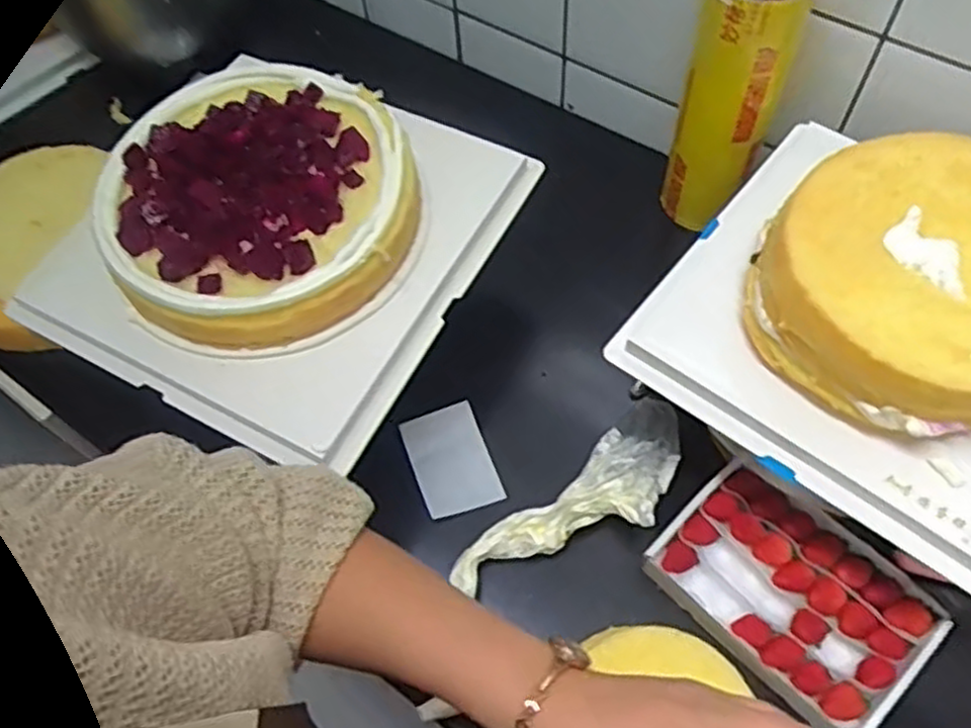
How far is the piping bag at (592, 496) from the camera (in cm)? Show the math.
Endpoints: (462, 592), (675, 411)
Real span ≈ 22.9 cm
Span in pixels = √((675 − 462)² + (592 − 411)²) = 280 px
Focal length ≈ 780 px
Distance = focal length × real span / span in pixels = 780 × 22.9 / 280 = 63.8 cm
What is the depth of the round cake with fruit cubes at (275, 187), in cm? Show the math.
Endpoints: (93, 203), (421, 203)
Real span ≈ 25.8 cm
Span in pixels = 421 − 93 = 328 px
Distance = focal length × real span / span in pixels = 780 × 25.8 / 328 = 61.4 cm
